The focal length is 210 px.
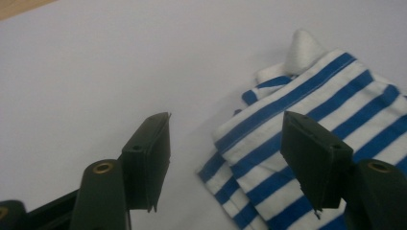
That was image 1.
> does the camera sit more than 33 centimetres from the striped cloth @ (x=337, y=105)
No.
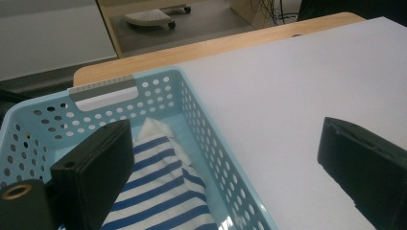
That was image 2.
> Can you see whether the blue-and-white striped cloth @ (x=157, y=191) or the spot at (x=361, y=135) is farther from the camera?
The blue-and-white striped cloth @ (x=157, y=191).
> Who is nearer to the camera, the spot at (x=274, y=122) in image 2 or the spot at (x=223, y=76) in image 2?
The spot at (x=274, y=122) in image 2.
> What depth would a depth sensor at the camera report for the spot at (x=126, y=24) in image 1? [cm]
Approx. 22.4 centimetres.
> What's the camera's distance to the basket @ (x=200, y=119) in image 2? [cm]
Approx. 24.6 centimetres.
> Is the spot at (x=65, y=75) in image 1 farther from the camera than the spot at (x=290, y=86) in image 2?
No.
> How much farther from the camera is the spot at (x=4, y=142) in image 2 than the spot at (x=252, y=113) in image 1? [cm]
6.4 centimetres.
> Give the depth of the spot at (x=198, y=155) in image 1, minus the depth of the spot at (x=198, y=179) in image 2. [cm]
-9.1 centimetres.
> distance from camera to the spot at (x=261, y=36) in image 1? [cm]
Approx. 21.4 centimetres.
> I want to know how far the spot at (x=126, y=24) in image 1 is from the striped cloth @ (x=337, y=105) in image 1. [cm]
Approx. 21.5 centimetres.
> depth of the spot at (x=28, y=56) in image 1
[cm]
Approx. 20.0 centimetres.
